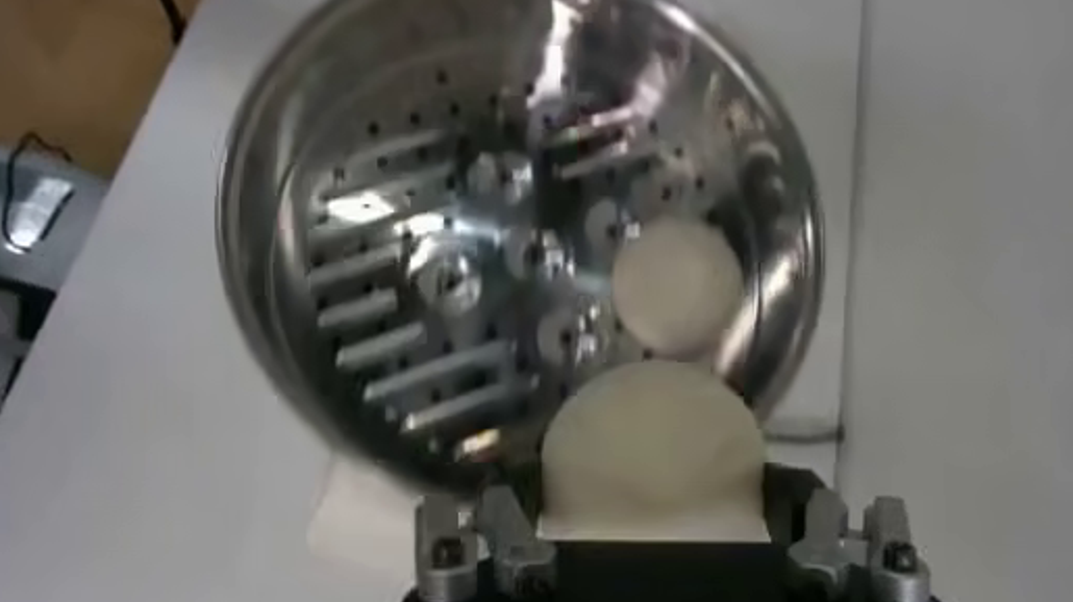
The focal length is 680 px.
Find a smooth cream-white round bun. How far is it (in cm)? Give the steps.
Position in the image: (655, 438)
Edge pixels: (542, 450), (763, 450)
Apparent span = 763 − 542 = 221 px
True span ≈ 7.3 cm
Distance from the camera = focal length × true span / apparent span = 680 × 7.3 / 221 = 22.5 cm
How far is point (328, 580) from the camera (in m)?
0.458
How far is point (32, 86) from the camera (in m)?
1.249
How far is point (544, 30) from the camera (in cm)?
42.5
